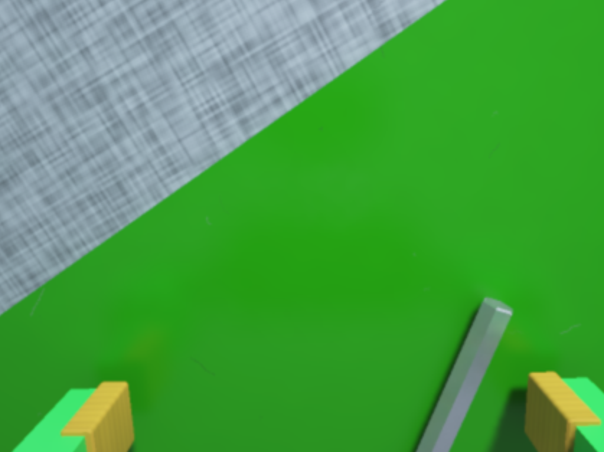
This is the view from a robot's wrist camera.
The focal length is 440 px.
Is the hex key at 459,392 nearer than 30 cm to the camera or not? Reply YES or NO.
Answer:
YES.
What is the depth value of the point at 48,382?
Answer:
I'd estimate 12.9 cm.
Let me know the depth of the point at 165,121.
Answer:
That's 11.2 cm.
